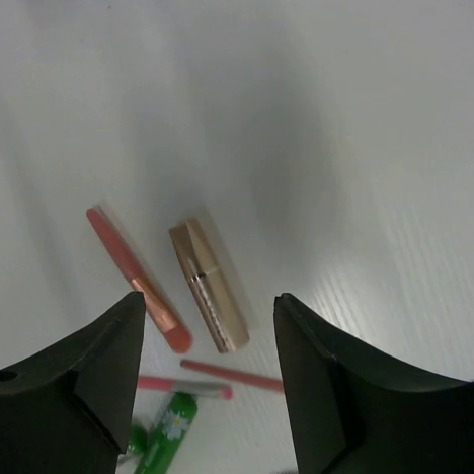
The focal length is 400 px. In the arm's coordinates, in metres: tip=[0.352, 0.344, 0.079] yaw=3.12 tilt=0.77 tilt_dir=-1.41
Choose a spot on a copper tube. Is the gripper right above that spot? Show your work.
Copper tube: at (209, 286)
Where the gripper would land: (236, 265)
Offset right in the picture ≈ -0.015 m
Offset up in the picture ≈ -0.010 m
Picture right, in the arm's axes = (cos(yaw), sin(yaw)) = (cos(3.12), sin(3.12)) = (-1.000, 0.022)
Picture up, in the arm's axes = (-sin(yaw), cos(yaw)) = (-0.022, -1.000)
Move = offset right · picture right + offset up · picture up = -0.015 · (-1.000, 0.022) + (-0.010) · (-0.022, -1.000) = (0.015, 0.010) m
Goal = tip + move = (0.352, 0.344) + (0.015, 0.010) = (0.367, 0.354) m
Distance to move = √(0.015² + 0.010²) = 0.018 m
Lined up (within 0.02 m)? 0.018 < 0.02, so yes
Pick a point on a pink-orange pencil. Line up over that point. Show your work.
Pink-orange pencil: at (136, 279)
Where the gripper would land: (236, 265)
Offset right in the picture ≈ -0.062 m
Offset up in the picture ≈ -0.008 m
Picture right, in the arm's axes = (cos(yaw), sin(yaw)) = (cos(3.12), sin(3.12)) = (-1.000, 0.022)
Picture up, in the arm's axes = (-sin(yaw), cos(yaw)) = (-0.022, -1.000)
Move = offset right · picture right + offset up · picture up = -0.062 · (-1.000, 0.022) + (-0.008) · (-0.022, -1.000) = (0.062, 0.007) m
Goal = tip + move = (0.352, 0.344) + (0.062, 0.007) = (0.414, 0.351) m
Distance to move = √(0.062² + 0.007²) = 0.062 m
Lined up to begin with (within 0.02 m)? 0.062 ≥ 0.02, so no
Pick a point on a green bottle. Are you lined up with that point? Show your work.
Green bottle: at (163, 438)
Where the gripper would land: (236, 265)
Offset right in the picture ≈ -0.044 m
Offset up in the picture ≈ -0.107 m
Picture right, in the arm's axes = (cos(yaw), sin(yaw)) = (cos(3.12), sin(3.12)) = (-1.000, 0.022)
Picture up, in the arm's axes = (-sin(yaw), cos(yaw)) = (-0.022, -1.000)
Move = offset right · picture right + offset up · picture up = -0.044 · (-1.000, 0.022) + (-0.107) · (-0.022, -1.000) = (0.046, 0.106) m
Goal = tip + move = (0.352, 0.344) + (0.046, 0.106) = (0.398, 0.450) m
Distance to move = √(0.046² + 0.106²) = 0.116 m
Lined up (within 0.02 m)? 0.116 ≥ 0.02, so no
